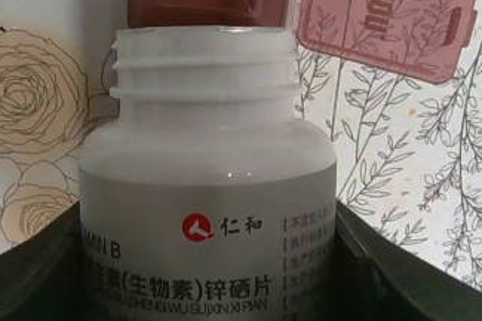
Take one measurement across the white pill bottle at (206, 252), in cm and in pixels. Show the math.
Real span ≈ 4.5 cm
Opposite edges: (85, 252), (331, 252)
Apparent span = 331 − 85 = 246 px
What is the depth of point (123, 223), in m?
0.097
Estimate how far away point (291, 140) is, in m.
0.101
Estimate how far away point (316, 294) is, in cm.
10.4
